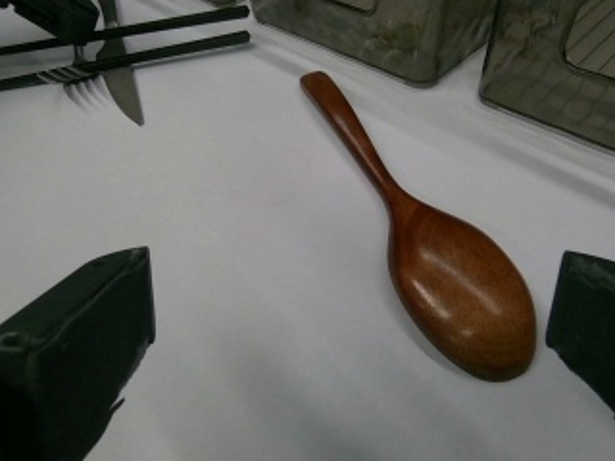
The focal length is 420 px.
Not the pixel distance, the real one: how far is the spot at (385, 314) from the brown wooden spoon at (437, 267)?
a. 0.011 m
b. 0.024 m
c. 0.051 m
b. 0.024 m

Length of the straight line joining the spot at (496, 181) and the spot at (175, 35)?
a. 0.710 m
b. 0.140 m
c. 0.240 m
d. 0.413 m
c. 0.240 m

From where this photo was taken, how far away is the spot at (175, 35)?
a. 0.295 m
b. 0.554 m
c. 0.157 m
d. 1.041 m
a. 0.295 m

